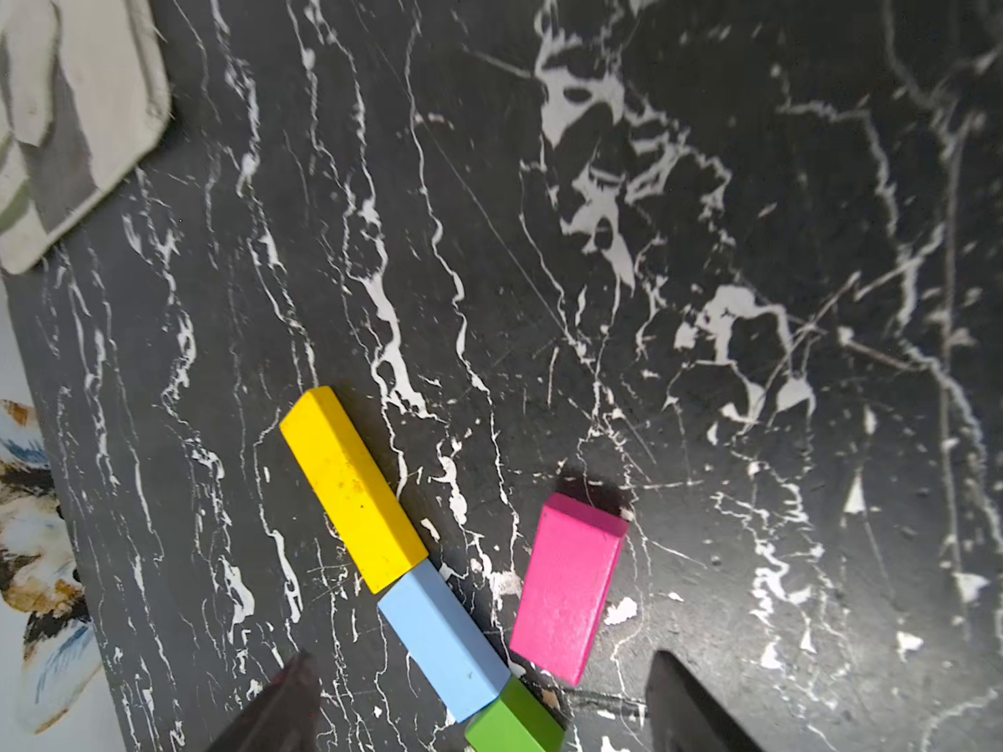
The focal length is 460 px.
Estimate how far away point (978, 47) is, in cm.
10.8
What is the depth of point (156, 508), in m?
0.308
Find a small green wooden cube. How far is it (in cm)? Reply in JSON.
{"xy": [515, 735], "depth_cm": 18.2}
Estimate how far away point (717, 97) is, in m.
0.132
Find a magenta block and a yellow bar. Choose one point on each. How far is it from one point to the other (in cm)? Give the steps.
Magenta block: at (579, 534), depth ≈ 15.3 cm
Yellow bar: at (343, 474), depth ≈ 20.3 cm
Gap in the image plane ≈ 9.5 cm
Depth gap = 20.3 − 15.3 = 5.0 cm
Straight-line distance = √(gap in the image plane² + depth gap²) = √(9.5² + 5.0²) = 10.7 cm
